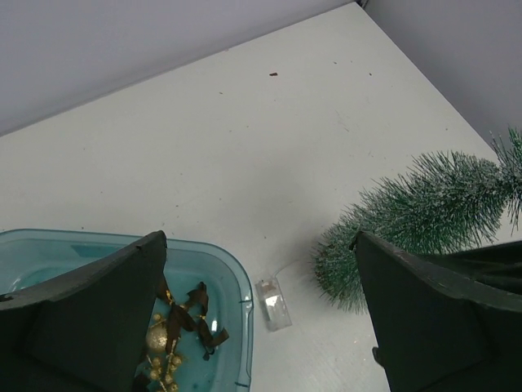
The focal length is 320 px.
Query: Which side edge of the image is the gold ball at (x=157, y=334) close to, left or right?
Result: left
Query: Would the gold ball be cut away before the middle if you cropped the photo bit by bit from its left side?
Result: yes
